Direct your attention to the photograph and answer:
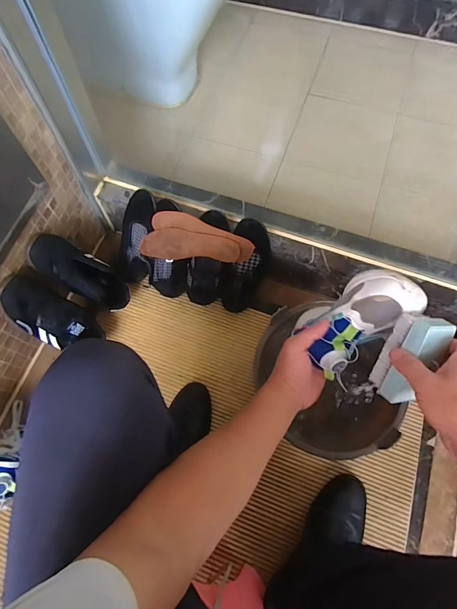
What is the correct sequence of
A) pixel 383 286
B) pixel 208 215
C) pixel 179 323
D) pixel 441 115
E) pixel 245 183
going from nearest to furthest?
pixel 383 286, pixel 208 215, pixel 179 323, pixel 245 183, pixel 441 115

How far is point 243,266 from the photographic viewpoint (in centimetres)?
84.0

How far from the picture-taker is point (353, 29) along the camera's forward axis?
1.301m

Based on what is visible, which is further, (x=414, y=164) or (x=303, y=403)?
(x=414, y=164)

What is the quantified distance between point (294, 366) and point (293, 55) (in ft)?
4.202

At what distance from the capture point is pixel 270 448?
1.562 ft

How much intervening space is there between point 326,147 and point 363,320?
0.815 m

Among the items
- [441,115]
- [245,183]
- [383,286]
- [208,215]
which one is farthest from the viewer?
[441,115]

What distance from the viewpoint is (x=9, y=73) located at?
56.2cm

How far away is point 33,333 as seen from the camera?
0.760 m

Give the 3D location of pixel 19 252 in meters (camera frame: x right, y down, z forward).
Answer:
(-0.436, -0.109, 0.727)

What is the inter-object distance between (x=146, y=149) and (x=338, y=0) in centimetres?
95.2

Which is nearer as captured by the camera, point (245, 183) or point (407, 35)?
point (245, 183)

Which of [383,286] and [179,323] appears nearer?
[383,286]

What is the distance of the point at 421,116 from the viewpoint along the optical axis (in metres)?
1.173

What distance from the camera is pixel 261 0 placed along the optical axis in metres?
1.373

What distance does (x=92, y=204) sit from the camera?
92.0 centimetres

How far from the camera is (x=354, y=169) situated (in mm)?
1094

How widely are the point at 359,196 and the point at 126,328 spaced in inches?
29.82

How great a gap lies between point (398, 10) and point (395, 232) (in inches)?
35.10

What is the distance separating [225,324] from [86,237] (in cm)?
44.4

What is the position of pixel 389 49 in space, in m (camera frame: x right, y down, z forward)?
(0.572, -0.911, 1.280)

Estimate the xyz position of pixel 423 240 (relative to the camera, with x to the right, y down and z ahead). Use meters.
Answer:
(0.522, -0.175, 0.992)
